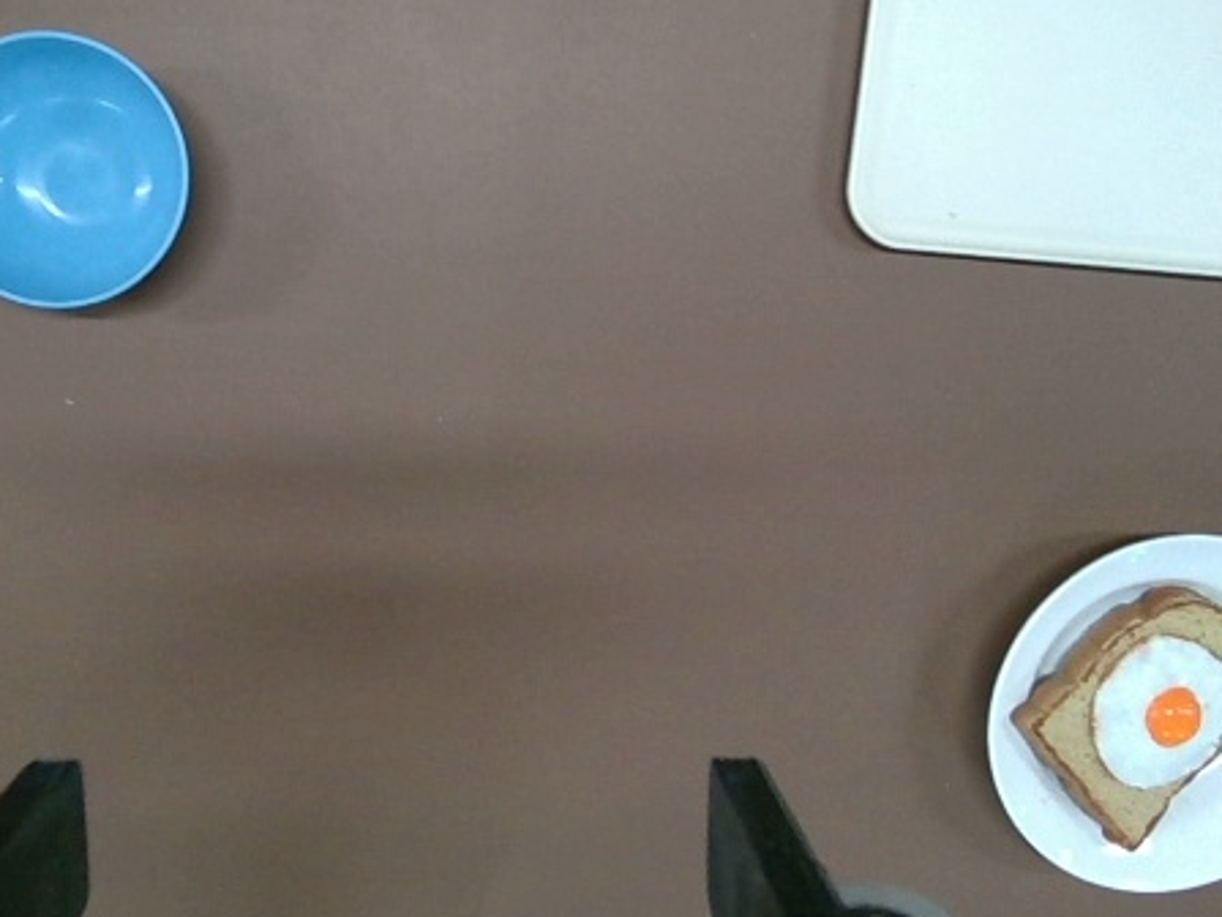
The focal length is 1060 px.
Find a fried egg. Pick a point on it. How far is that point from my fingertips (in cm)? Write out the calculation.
Where the fingertips would meet: pixel (401, 779), depth ≈ 16.4 cm
Fried egg: pixel (1163, 702), depth ≈ 61.1 cm
Ahead = object depth − fingertip depth = 61.1 − 16.4 = 44.7 cm
Right of the fingertips ≈ 41.7 cm
Down from the fingertips ≈ 12.6 cm
Distance = √(ahead² + right² + down²) = √(44.7² + 41.7² + 12.6²) = 62.4 cm
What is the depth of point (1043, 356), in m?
0.61
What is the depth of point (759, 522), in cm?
61.9
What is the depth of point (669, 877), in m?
0.65
